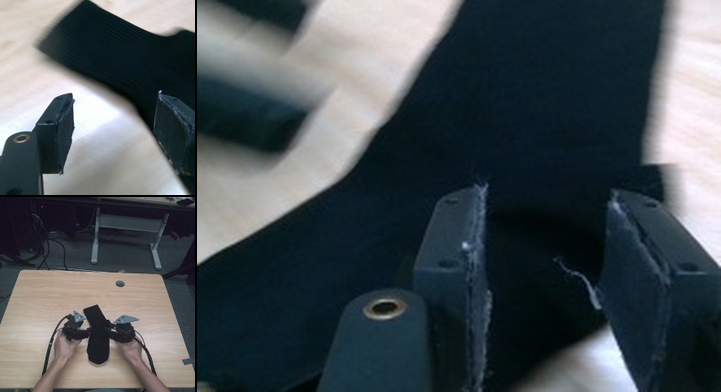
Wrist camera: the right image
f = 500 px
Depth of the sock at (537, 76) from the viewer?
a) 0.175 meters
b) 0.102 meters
a
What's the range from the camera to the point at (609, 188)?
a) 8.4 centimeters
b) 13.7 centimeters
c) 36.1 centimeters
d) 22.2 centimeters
b
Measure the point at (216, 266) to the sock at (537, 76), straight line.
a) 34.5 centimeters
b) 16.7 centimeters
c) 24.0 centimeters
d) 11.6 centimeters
d
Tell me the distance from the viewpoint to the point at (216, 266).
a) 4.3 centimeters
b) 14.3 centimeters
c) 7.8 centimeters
b
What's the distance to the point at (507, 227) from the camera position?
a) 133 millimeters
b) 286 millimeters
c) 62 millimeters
a
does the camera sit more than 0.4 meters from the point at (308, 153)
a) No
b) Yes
a
